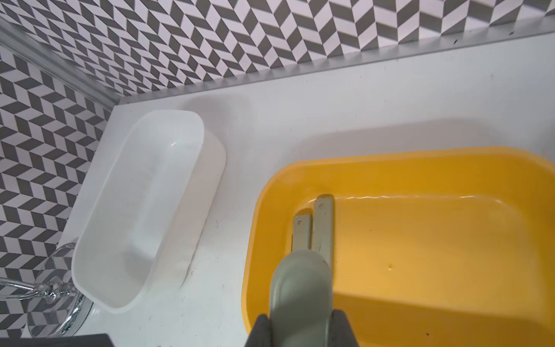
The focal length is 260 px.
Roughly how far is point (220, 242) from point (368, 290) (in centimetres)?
18.1

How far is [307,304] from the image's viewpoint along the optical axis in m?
0.086

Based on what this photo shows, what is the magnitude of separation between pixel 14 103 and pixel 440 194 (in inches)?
27.66

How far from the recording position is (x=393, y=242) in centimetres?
24.9

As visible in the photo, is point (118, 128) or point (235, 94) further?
point (118, 128)

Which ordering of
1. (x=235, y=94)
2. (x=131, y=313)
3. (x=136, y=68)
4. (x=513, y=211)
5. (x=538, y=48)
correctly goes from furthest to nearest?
(x=136, y=68)
(x=235, y=94)
(x=131, y=313)
(x=538, y=48)
(x=513, y=211)

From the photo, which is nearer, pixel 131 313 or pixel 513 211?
pixel 513 211

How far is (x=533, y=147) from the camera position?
9.23 inches

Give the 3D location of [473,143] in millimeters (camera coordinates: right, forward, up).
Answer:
(191, 256, 28)

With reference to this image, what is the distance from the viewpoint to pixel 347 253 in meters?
0.262

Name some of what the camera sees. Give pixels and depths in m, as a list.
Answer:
- grey-green knife (300, 284): 0.088 m
- white box (212, 168): 0.349 m

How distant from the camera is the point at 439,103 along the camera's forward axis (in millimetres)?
285

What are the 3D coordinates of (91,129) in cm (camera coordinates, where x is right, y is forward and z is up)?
(-42.9, 59.2, 9.5)

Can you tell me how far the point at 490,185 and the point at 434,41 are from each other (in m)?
0.188

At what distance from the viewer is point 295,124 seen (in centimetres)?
35.2

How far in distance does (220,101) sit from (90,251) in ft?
0.925

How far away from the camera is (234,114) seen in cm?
40.5

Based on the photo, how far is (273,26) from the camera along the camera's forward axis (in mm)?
353
